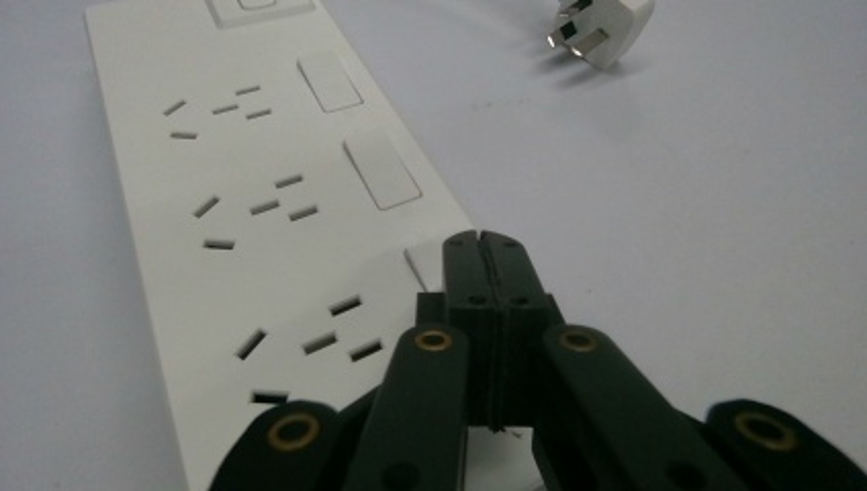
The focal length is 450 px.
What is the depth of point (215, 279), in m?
0.110
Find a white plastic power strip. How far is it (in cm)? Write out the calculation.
Location: (297, 213)
Edge pixels: (138, 250), (442, 184)
Size in pixels = sqrt((442 - 138)^2 + (250 - 184)^2) = 311 px
Physical size: about 8.3 cm
Distance from the camera = focal length * physical size / size in pixels = 450 * 8.3 / 311 = 12.0 cm
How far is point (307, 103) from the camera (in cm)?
14.7
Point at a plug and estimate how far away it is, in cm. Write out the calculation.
Location: (598, 25)
Edge pixels: (551, 34), (639, 34)
Size in pixels = 639 - 551 = 88 px
Physical size: about 3.8 cm
Distance from the camera = focal length * physical size / size in pixels = 450 * 3.8 / 88 = 19.4 cm
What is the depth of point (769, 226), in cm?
16.7
